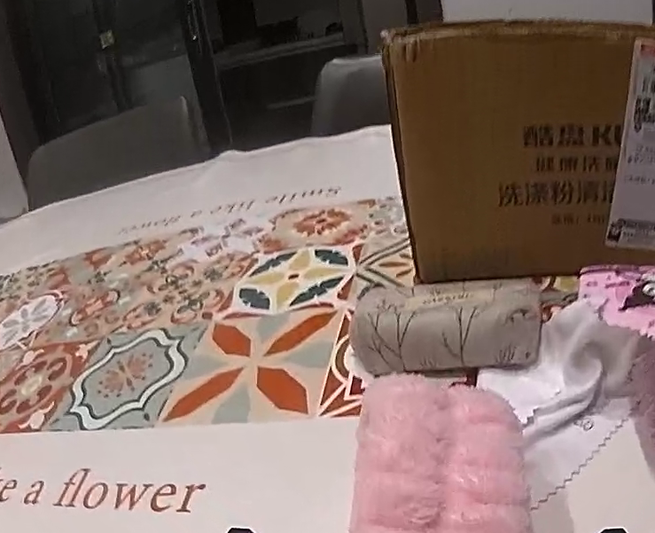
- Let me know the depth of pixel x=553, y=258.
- 30.4 cm.
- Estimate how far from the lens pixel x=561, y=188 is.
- 28.2 cm.
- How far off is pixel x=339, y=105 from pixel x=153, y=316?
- 51.8 cm.
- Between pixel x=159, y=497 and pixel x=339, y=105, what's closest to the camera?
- Pixel x=159, y=497.
